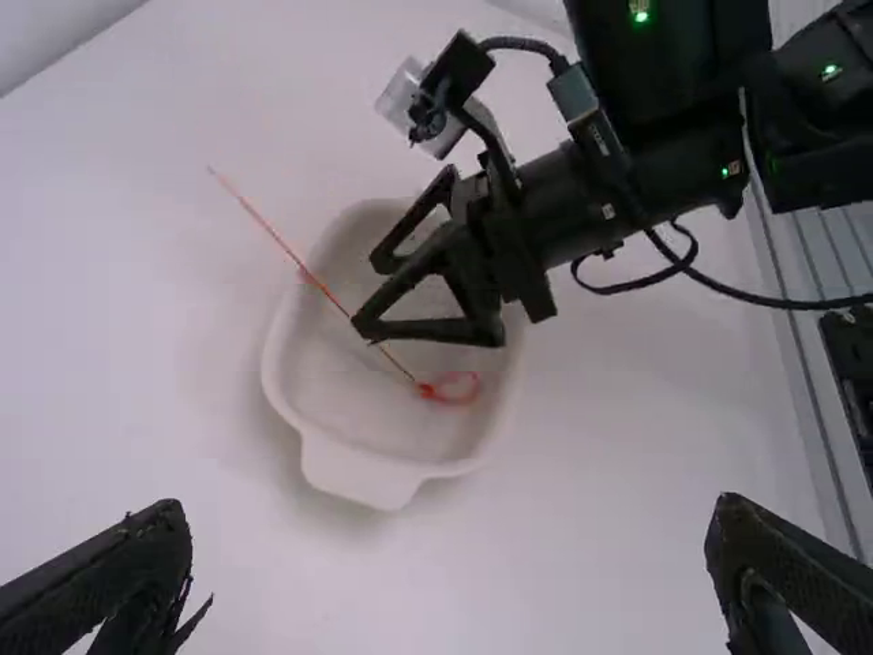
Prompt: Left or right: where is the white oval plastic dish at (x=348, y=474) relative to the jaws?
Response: left

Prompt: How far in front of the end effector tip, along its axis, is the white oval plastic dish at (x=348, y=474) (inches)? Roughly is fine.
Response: 5 inches

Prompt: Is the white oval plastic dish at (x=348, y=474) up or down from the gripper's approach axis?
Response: down

